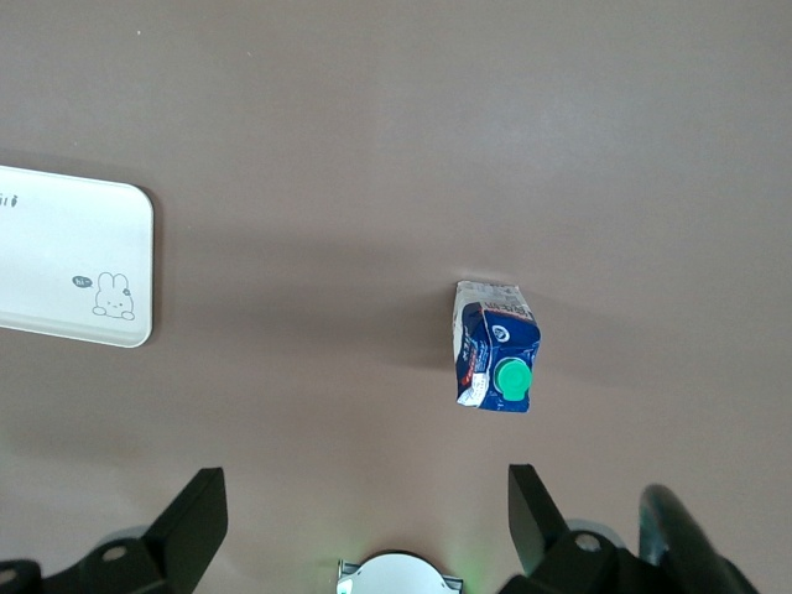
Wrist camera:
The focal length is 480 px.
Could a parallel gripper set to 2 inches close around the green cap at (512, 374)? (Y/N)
Y
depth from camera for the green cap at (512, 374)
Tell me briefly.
The distance from the camera to the green cap at (512, 374) is 412 millimeters.
